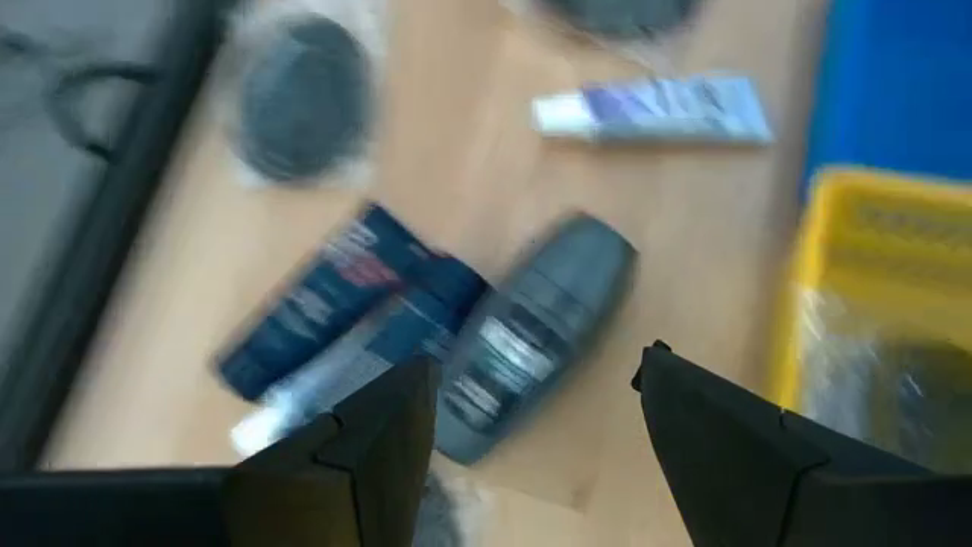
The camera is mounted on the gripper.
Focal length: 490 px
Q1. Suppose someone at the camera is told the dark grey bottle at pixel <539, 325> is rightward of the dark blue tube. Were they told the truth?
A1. Yes.

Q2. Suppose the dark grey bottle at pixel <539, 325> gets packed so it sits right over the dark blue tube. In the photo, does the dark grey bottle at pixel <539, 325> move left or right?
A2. Left.

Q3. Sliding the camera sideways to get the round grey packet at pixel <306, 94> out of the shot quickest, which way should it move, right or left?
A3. Right.

